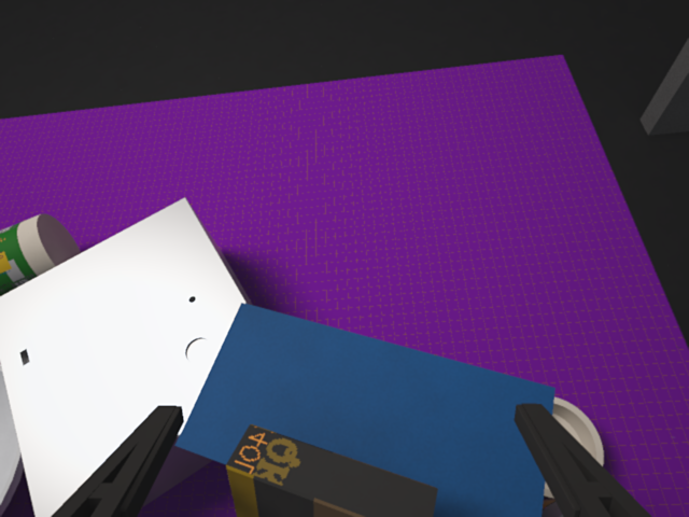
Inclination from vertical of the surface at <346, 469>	64°
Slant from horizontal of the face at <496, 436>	0°
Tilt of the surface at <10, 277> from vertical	38°
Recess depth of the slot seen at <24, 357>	0.6 centimeters
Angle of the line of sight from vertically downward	30°
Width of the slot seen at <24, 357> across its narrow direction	0.5 centimeters
